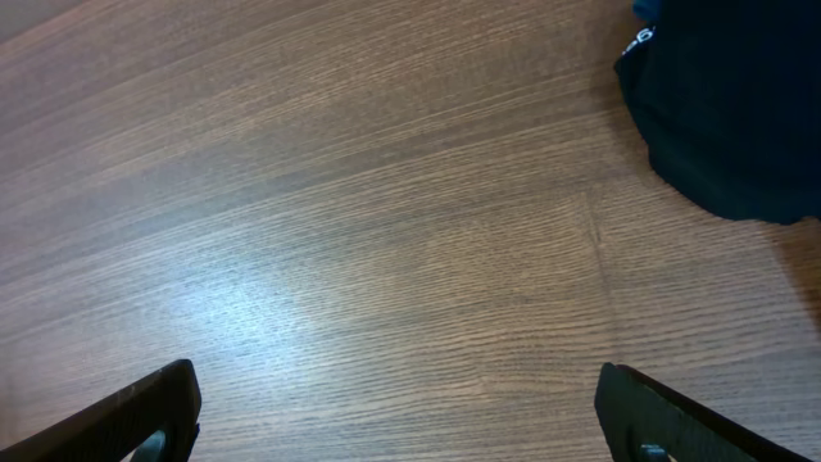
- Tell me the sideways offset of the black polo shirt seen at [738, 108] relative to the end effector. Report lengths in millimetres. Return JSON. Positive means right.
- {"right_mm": 159}
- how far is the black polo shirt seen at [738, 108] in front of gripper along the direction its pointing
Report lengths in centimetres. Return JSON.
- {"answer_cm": 13.5}
